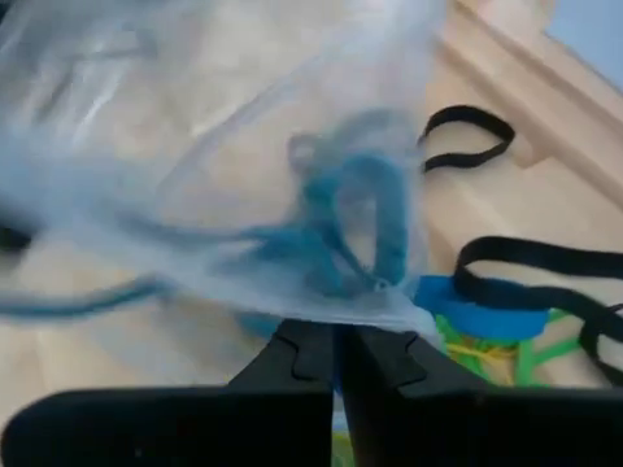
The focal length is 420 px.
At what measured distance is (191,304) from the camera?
23.3 centimetres

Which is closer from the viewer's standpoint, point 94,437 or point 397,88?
point 94,437

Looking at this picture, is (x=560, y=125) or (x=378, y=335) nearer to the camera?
(x=378, y=335)

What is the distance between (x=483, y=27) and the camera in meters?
0.347

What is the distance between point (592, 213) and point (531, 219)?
37 millimetres

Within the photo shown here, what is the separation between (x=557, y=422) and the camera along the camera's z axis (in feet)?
0.120

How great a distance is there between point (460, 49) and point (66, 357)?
0.345m

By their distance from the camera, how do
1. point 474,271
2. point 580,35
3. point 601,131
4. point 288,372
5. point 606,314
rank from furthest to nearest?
point 580,35, point 601,131, point 474,271, point 606,314, point 288,372

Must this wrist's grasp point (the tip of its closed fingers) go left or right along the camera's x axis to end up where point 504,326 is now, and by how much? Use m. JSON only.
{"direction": "right", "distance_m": 0.083}

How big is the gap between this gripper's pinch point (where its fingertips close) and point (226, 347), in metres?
0.130

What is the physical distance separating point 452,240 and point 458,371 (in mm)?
196

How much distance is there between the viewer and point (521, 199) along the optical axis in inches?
10.33

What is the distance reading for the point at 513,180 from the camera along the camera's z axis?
269mm

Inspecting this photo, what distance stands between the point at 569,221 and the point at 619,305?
0.179 feet

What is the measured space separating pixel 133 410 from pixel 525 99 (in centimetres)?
33.7

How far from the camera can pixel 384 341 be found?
0.072 meters

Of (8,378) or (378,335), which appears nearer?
(378,335)

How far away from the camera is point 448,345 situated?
0.209 meters

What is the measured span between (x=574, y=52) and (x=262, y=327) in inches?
12.29

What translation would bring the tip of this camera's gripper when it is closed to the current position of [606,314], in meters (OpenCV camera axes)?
(0.131, 0.020, 0.091)

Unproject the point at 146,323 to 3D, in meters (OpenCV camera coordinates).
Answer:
(-0.091, 0.049, 0.229)

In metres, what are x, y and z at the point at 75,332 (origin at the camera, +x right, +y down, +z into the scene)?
(-0.130, 0.055, 0.228)

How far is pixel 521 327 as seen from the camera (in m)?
0.199

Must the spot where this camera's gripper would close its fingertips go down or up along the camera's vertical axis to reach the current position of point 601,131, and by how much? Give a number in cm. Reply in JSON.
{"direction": "up", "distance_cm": 8.7}

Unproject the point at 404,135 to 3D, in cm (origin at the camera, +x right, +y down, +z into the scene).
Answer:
(6.4, -6.8, 29.3)

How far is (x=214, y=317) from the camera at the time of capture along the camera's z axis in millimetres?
230

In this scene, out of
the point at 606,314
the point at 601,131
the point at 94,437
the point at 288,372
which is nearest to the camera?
the point at 94,437
